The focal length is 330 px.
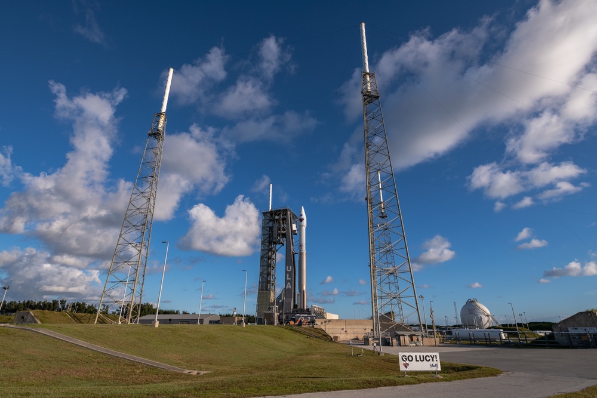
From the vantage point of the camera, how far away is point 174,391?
12133 mm

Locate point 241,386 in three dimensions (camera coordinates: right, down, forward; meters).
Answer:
(-2.28, 7.53, 13.21)

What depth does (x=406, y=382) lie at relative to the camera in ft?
50.2

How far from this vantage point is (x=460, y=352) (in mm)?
35375

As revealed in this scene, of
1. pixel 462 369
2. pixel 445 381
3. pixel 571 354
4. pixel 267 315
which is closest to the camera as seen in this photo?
pixel 445 381

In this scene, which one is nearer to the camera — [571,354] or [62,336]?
[62,336]

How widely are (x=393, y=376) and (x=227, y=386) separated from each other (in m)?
9.09

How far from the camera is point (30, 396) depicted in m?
10.9

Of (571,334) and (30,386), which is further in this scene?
(571,334)

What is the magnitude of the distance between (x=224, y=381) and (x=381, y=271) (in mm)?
37917

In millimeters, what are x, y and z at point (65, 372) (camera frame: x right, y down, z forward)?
(-11943, 8869, 16906)

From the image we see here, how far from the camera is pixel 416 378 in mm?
16234

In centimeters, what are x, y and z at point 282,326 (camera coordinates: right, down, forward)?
(-303, 2358, 6091)

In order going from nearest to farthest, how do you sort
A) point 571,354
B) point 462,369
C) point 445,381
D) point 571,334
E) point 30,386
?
point 30,386, point 445,381, point 462,369, point 571,354, point 571,334

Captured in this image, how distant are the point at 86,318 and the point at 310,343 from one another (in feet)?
108

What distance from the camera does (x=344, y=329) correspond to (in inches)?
2736

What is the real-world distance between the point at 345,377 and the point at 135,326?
86.6ft

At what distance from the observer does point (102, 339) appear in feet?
82.6

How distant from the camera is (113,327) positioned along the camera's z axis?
99.5 feet

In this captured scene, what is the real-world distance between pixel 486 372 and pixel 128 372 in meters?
20.2

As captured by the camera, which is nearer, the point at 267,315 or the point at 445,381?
the point at 445,381

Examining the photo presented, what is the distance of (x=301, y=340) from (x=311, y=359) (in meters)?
23.7

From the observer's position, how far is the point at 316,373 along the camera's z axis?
1922 cm
